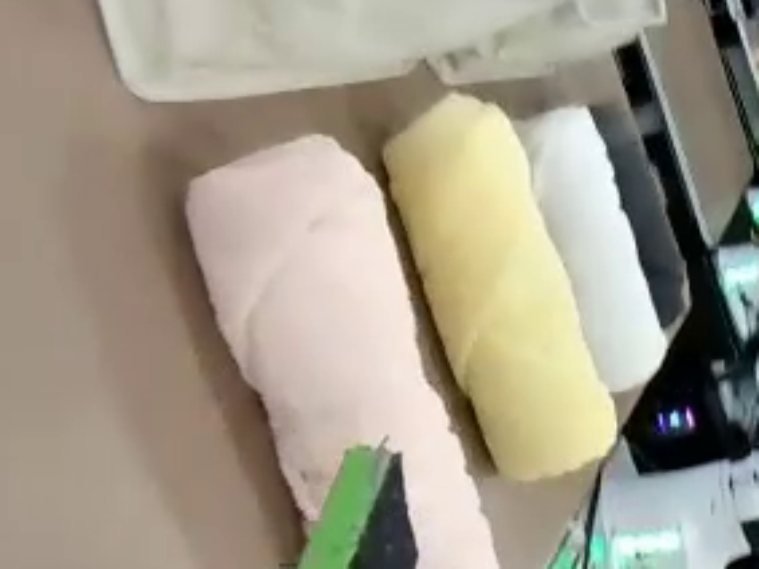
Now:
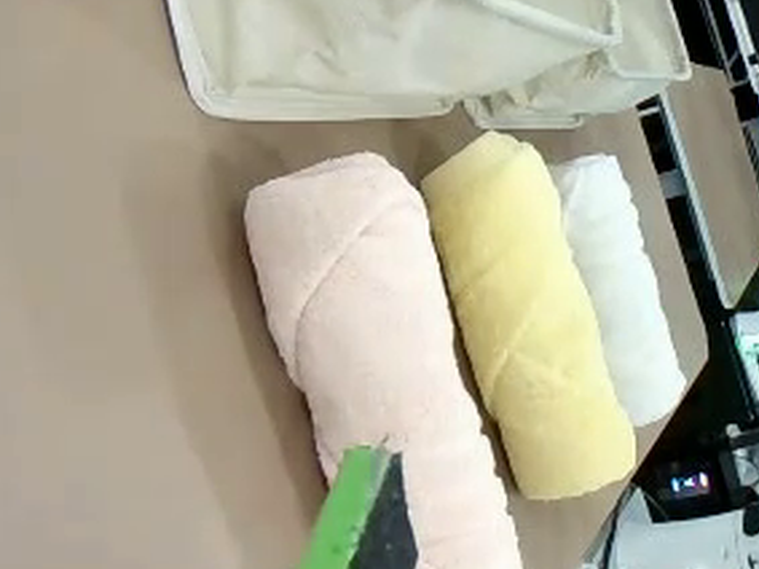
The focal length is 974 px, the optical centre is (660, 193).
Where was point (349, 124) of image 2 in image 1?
[301, 94]
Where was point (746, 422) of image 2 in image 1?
[731, 358]
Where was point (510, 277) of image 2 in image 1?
[479, 249]
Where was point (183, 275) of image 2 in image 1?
[120, 282]
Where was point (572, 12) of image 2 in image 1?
out of view
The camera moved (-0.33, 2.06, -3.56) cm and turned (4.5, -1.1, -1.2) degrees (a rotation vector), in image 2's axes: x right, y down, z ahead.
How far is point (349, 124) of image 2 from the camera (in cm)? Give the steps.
In image 1: (301, 94)
Lens distortion: too large to triangulate
Depth by eye ≈ 52.2 cm
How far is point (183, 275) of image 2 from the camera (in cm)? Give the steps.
In image 1: (120, 282)
Lens distortion: too large to triangulate
Depth by eye ≈ 35.4 cm
